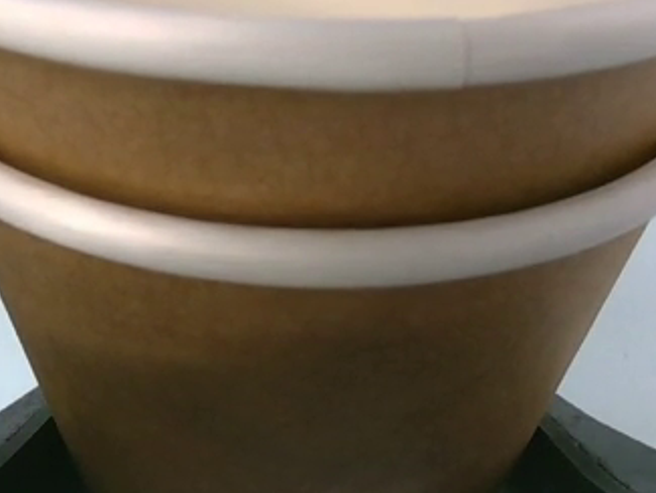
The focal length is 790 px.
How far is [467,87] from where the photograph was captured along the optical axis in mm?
49

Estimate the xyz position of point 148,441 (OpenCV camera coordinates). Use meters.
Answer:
(-0.019, 0.020, 0.080)

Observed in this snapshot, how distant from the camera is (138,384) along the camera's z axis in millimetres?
72

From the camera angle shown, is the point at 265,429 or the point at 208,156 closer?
the point at 208,156

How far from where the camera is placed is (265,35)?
0.146 feet

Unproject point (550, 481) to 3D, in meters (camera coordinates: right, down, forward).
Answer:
(0.029, 0.031, 0.104)

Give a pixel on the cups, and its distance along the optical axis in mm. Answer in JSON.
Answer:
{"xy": [291, 281], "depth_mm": 56}

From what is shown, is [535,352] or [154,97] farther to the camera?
[535,352]

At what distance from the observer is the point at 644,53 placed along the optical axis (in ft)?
0.165

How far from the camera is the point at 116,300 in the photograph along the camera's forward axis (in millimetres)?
63

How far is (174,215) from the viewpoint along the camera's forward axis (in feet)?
0.186

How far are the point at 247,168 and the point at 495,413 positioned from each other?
4.5 centimetres

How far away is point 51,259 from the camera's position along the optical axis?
0.063 m

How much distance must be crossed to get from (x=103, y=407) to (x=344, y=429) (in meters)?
0.025

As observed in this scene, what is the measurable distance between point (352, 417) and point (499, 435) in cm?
2.6

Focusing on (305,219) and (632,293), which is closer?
(305,219)

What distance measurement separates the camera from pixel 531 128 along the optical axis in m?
0.053

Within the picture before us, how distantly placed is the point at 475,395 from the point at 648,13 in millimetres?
40
